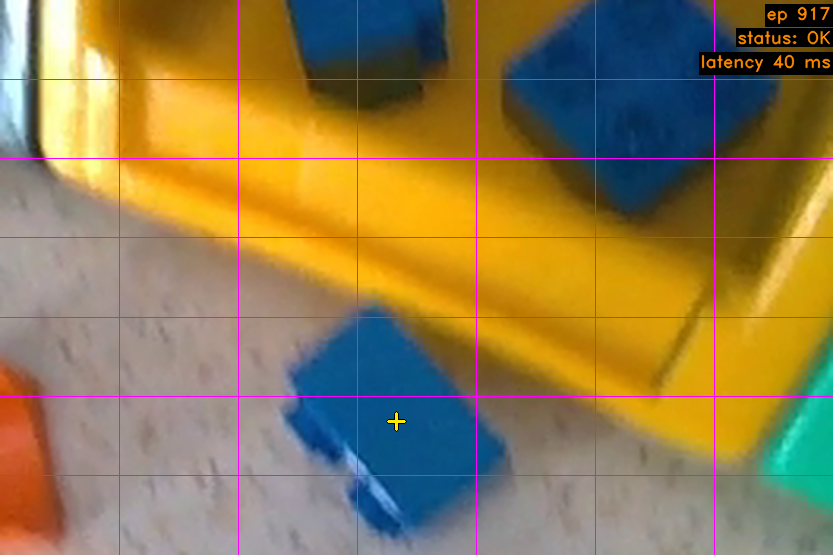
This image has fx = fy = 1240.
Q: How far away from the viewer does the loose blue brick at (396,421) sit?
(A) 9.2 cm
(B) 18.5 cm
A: (B)
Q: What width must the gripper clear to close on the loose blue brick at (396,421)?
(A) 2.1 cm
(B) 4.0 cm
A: (A)
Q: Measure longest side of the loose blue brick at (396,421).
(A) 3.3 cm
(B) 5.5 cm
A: (A)
